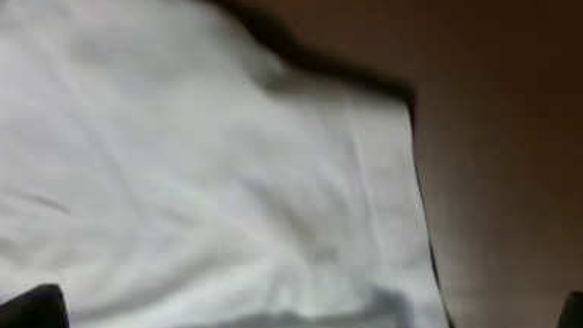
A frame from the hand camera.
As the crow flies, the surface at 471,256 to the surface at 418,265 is 0.026 meters.
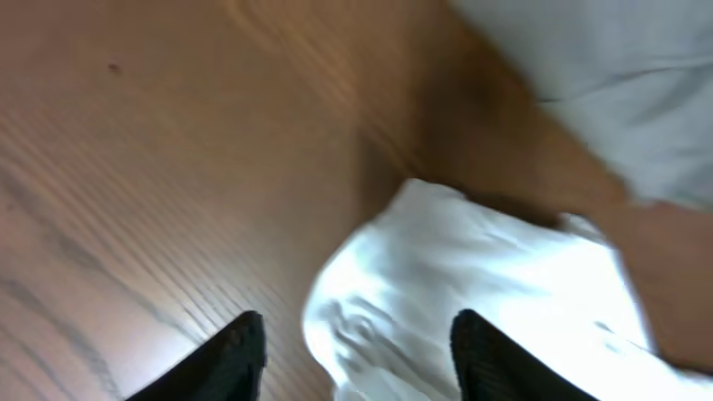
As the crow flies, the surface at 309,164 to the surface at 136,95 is 0.131 meters.
